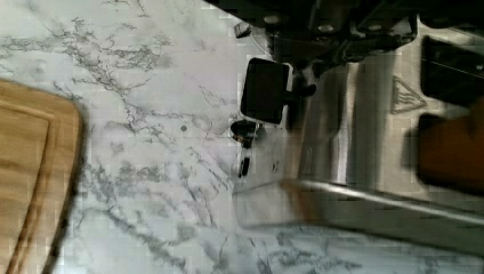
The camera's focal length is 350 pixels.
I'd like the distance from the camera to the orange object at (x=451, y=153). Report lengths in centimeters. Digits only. 17.9
